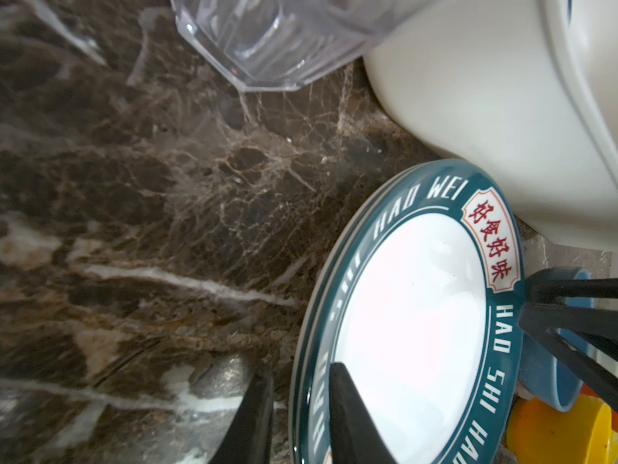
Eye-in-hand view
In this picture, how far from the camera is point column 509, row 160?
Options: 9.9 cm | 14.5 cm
14.5 cm
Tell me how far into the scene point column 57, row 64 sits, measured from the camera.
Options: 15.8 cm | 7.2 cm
7.2 cm
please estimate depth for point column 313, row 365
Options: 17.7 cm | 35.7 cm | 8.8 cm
8.8 cm
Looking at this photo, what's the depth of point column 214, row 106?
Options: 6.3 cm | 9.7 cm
9.7 cm
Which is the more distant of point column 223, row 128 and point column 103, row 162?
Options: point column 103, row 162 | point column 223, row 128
point column 223, row 128
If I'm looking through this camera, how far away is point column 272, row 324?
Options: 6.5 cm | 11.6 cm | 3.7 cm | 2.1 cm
11.6 cm
